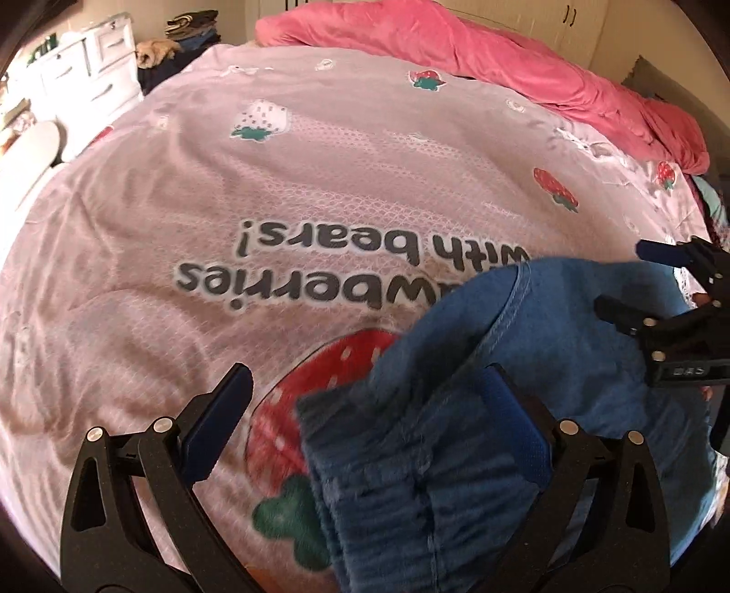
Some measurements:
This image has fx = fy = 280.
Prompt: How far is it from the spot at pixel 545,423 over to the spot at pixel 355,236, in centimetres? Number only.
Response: 13.1

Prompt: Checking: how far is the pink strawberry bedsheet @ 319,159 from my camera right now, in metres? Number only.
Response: 0.189

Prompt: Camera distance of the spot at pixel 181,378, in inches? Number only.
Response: 4.3

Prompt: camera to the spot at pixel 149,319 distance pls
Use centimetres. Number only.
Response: 11.7

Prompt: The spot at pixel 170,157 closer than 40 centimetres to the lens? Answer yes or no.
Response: Yes

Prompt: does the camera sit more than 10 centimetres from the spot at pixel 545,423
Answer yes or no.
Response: No

